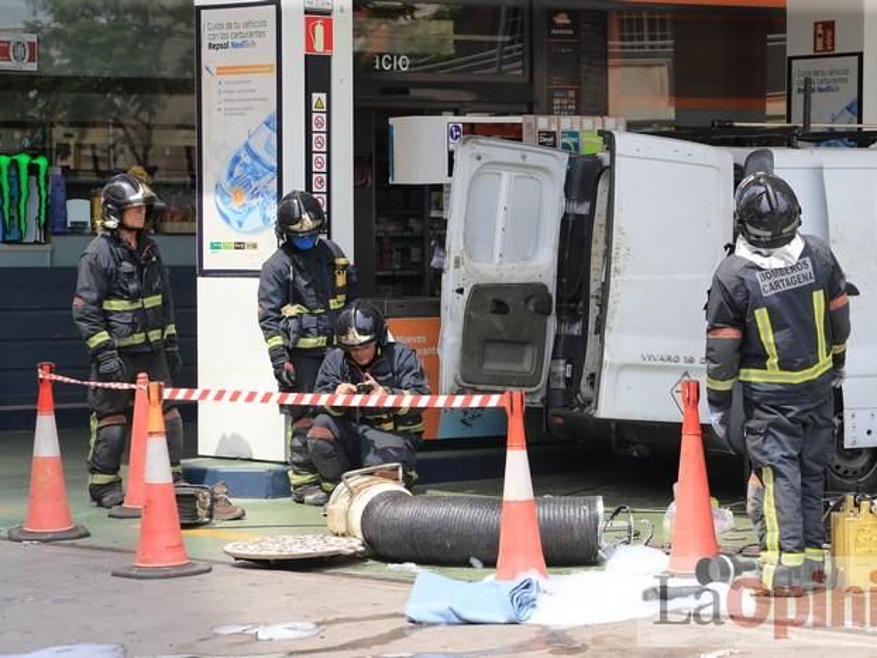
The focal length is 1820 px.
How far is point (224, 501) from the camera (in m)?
10.977
